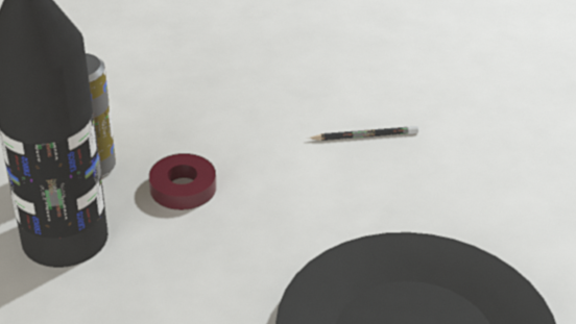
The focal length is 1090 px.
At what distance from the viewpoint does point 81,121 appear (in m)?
0.976

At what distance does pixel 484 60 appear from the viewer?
1.349 meters

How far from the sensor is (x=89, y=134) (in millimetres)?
996

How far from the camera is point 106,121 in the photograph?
113.1cm

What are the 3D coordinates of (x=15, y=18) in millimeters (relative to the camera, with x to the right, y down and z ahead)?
(-229, -121, 907)

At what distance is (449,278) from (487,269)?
3.8 centimetres

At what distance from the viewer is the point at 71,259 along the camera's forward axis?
106.0cm

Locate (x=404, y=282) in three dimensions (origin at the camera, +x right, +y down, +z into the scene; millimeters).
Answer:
(111, 116, 1049)

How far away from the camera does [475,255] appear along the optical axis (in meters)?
1.061

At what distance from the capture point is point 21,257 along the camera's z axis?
1073mm

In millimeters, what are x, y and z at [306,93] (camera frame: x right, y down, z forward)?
(22, -82, 1293)

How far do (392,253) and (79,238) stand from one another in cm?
30.4

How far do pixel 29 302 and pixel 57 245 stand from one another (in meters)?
0.061

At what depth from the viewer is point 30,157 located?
975 mm

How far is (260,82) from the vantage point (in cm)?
130.9

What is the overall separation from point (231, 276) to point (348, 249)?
0.383 feet
